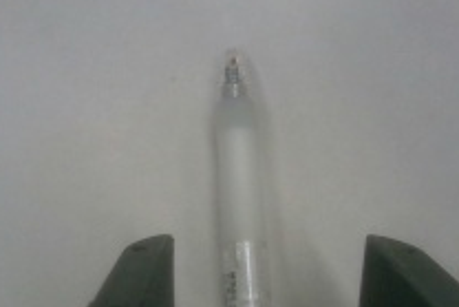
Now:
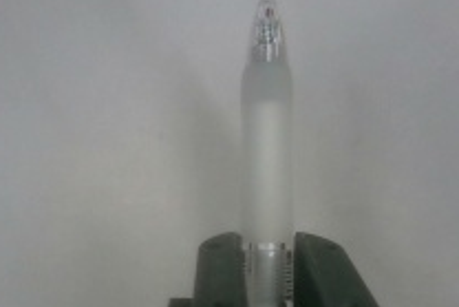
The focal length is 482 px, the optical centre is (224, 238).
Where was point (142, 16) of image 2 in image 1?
out of view
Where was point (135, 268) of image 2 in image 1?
[142, 221]
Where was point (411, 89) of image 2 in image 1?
[452, 37]
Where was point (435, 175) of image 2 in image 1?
out of view
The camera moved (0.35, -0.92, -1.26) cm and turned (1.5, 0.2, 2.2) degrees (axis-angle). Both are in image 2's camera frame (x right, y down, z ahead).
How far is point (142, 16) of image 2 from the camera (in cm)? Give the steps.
Match in image 1: out of view, so can't triangulate
Estimated depth ~ 16.0 cm
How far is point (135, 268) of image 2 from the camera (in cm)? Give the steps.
Match in image 1: (142, 221)
Lens distortion: small
Without the rotation = (142, 221) rotated by (-1.5, -0.2, -2.2) degrees = (140, 237)
Disparity in y = 237 - 268 = -31 px
Pixels from centre = 237 - 238 = -1 px
Depth = (focal length * move down - pixels from centre * move ahead) / disparity = (482 * (-0.92) - (-1) * (-1.26)) / (-31) = (-443.44 - 1.26) / (-31) = -444.7 / (-31) = 14.3 cm
